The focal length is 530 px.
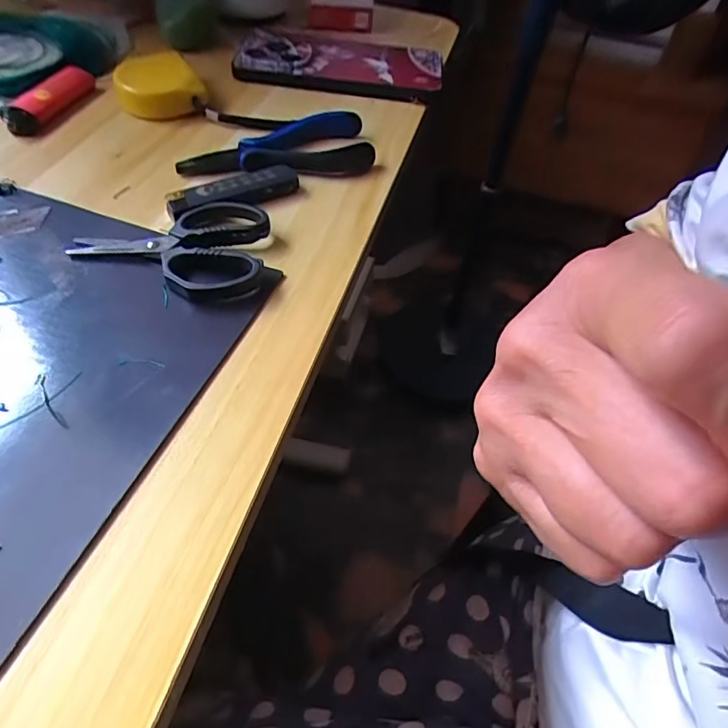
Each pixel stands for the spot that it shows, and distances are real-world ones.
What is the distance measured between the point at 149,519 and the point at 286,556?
0.898m

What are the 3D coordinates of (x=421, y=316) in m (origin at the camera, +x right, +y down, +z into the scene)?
(0.156, -0.128, 1.415)

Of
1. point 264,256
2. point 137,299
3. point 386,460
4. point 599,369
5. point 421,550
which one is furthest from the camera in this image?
point 386,460

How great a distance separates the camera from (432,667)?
1.302 ft

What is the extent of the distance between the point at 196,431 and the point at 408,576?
0.858 meters

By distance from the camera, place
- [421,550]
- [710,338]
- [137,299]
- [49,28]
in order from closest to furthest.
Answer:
[710,338] → [137,299] → [49,28] → [421,550]

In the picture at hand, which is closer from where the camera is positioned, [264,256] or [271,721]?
[264,256]

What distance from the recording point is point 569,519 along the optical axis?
0.400ft

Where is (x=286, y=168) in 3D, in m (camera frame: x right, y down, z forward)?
(-0.047, -0.119, 0.320)

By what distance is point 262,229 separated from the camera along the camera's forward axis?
281 millimetres

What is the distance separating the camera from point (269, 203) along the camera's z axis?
1.023 feet

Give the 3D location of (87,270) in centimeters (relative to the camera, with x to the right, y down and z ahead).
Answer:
(-13.9, -4.7, 26.4)

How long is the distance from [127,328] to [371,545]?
869 millimetres

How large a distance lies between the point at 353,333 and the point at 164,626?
1.054 meters

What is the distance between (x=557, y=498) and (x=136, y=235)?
0.820 feet

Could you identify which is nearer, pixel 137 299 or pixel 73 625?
pixel 73 625

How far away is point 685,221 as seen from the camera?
29.7cm

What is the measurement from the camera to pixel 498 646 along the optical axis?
39.2cm

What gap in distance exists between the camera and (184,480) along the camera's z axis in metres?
0.200

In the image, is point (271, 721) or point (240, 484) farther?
point (271, 721)

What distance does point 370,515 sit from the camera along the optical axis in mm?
1075

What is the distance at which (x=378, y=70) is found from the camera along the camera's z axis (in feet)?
1.388

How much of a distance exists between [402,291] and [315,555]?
2.540 feet
